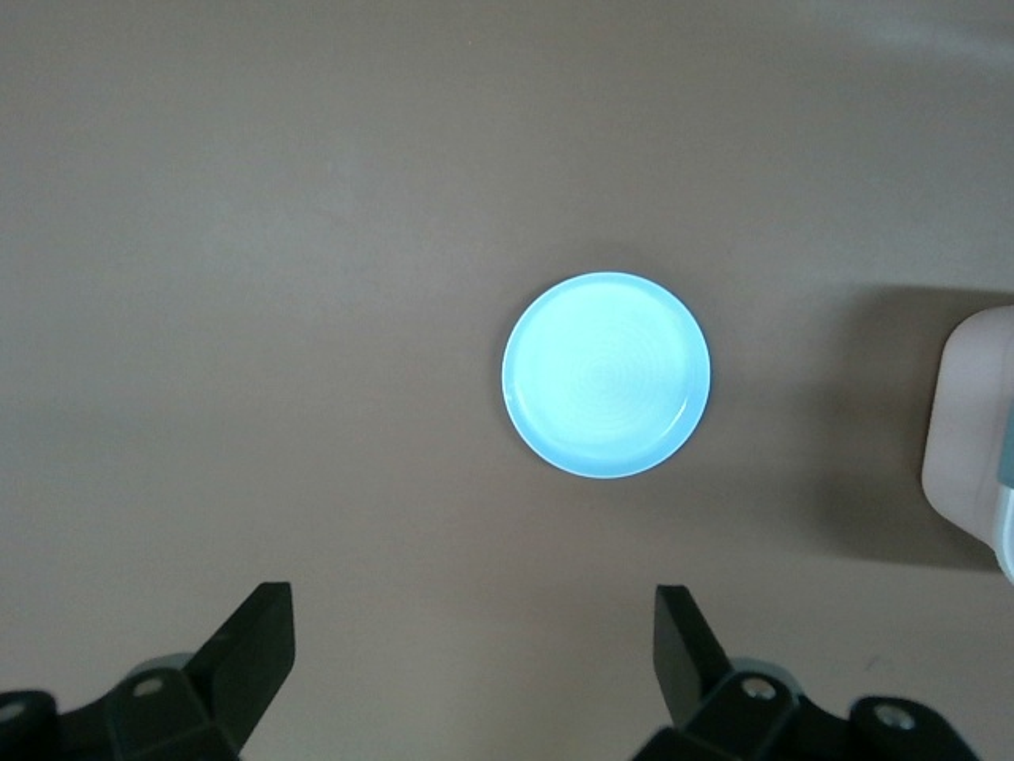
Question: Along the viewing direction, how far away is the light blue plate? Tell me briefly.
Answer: Estimated at 22.2 inches.

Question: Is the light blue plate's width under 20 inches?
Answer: yep

